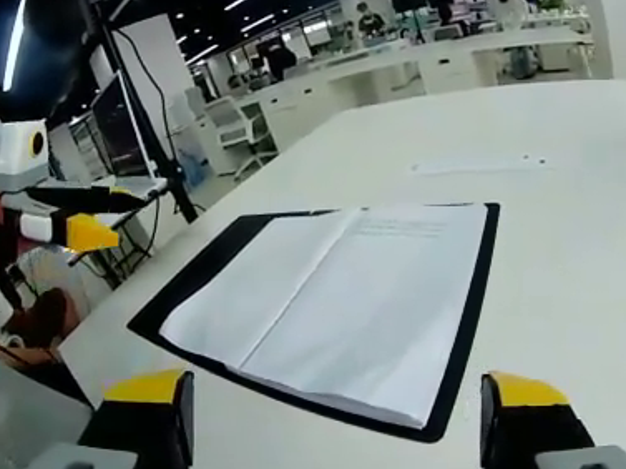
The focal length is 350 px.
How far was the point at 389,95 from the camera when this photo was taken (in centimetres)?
360.2

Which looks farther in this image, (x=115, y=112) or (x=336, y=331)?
(x=115, y=112)

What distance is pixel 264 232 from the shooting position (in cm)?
59.9

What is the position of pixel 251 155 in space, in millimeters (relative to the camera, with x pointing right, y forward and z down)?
(-655, 3625, -832)

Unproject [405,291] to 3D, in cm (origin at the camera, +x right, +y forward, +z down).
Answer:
(9.2, 33.7, 5.7)

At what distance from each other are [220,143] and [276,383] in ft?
11.587

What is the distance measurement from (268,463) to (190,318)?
25.4 centimetres

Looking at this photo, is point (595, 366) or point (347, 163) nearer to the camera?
point (595, 366)

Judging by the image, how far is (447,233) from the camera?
1.295 ft

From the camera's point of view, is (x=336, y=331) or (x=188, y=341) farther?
(x=188, y=341)

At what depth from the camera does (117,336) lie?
48.2 centimetres

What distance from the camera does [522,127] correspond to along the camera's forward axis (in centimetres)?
59.3

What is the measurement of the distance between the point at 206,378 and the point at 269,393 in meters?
0.087

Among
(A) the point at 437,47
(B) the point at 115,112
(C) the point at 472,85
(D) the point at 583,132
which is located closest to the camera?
(D) the point at 583,132

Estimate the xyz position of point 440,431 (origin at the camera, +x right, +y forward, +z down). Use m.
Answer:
(0.089, 0.210, 0.141)

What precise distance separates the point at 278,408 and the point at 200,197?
363.7 centimetres

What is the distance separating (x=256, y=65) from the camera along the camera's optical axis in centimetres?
528.4

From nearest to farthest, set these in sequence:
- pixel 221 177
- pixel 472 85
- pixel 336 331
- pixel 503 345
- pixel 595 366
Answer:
pixel 595 366 → pixel 503 345 → pixel 336 331 → pixel 472 85 → pixel 221 177

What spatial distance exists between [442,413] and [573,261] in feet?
0.671

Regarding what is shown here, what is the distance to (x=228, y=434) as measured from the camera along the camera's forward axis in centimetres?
27.3

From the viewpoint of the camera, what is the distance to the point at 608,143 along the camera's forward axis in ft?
1.382

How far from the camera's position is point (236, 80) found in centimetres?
524.5

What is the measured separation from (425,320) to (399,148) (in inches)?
19.68
